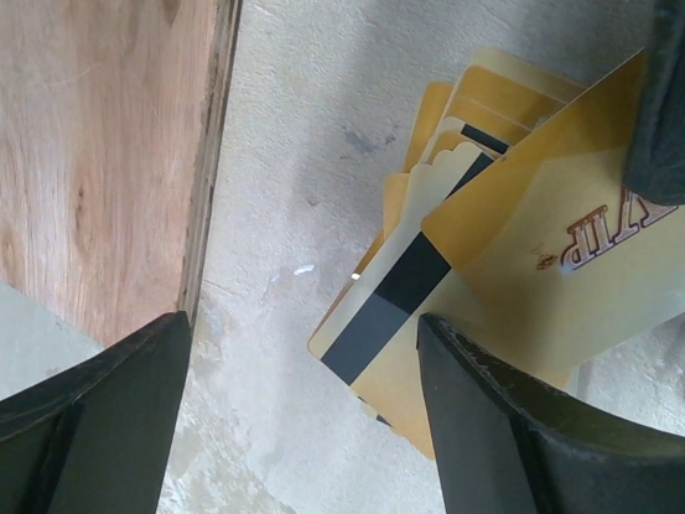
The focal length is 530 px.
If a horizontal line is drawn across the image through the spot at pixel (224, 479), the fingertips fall above it.
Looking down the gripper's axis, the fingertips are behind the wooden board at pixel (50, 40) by 11.7 cm.
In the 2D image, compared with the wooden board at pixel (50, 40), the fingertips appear lower.
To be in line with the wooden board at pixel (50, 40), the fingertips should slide 10.3 cm left.
